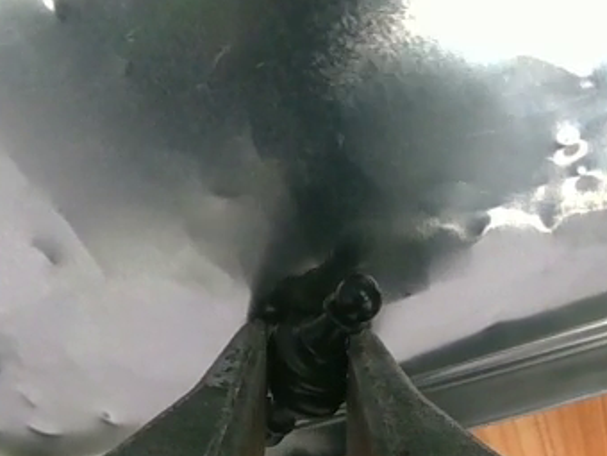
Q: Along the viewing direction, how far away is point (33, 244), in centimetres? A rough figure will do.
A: 15 cm.
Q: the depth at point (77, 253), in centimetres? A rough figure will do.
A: 15 cm.
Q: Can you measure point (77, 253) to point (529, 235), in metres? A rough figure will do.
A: 0.08 m.
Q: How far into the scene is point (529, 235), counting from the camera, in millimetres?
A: 136 mm.
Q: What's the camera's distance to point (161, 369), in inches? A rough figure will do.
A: 6 in.
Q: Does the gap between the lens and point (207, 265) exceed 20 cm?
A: No.
